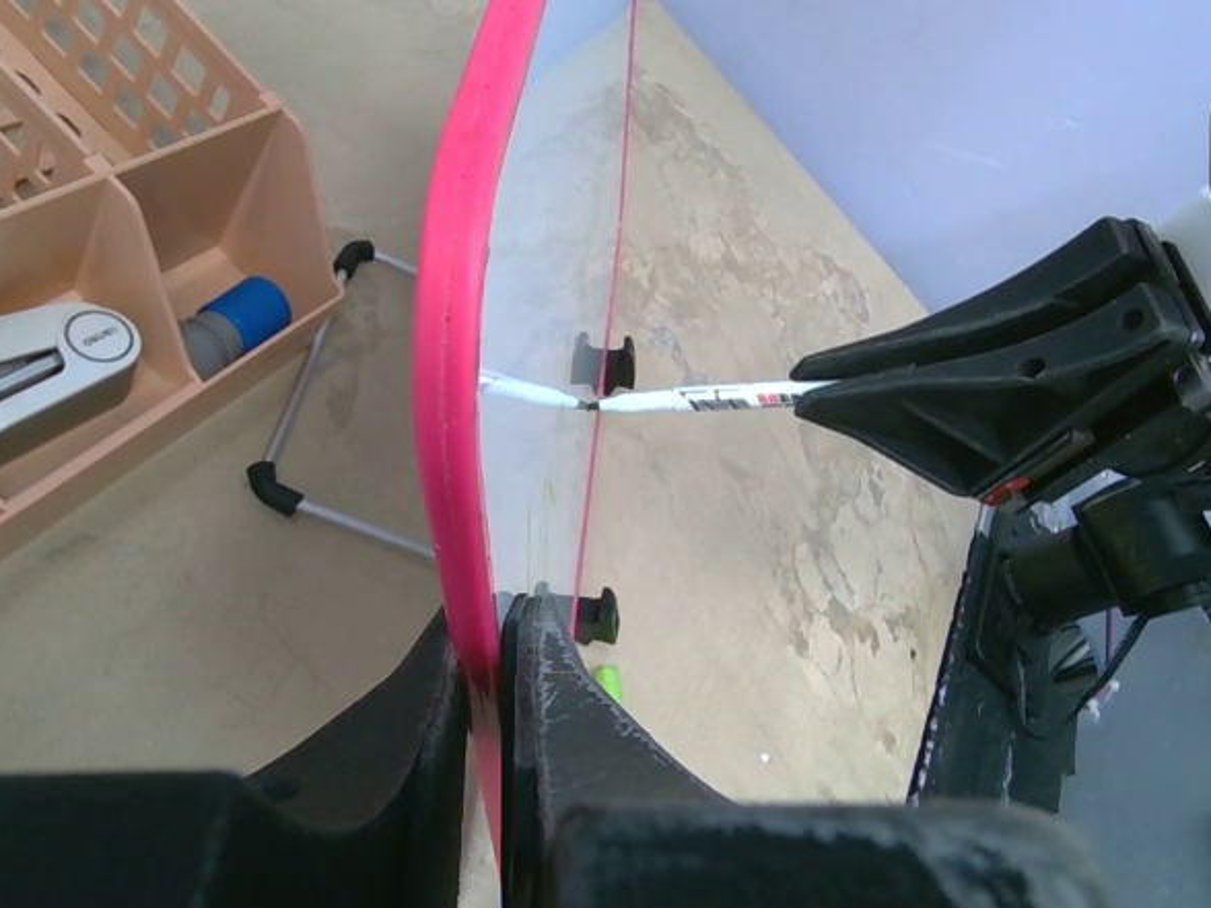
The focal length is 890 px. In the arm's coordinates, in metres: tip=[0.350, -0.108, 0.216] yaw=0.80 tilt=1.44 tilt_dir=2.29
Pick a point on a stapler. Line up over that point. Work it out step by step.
Stapler: pixel (33, 367)
Spot straight below the gripper: (207, 831)
Gap right in the image ~ -0.092 m
Gap up in the image ~ 0.118 m
Image right, in the arm's axes = (cos(yaw), sin(yaw)) = (cos(0.80), sin(0.80)) = (0.697, 0.717)
Image up, in the arm's axes = (-sin(yaw), cos(yaw)) = (-0.717, 0.697)
Move = gap right * image right + gap up * image up = -0.092 * (0.697, 0.717) + 0.118 * (-0.717, 0.697) = (-0.149, 0.016) m
New position = tip + move = (0.350, -0.108) + (-0.149, 0.016) = (0.201, -0.092) m
Distance to move = sqrt((-0.149)**2 + 0.016**2) = 0.150 m
Lined up before moving (within 0.02 m)? 0.150 >= 0.02, so no
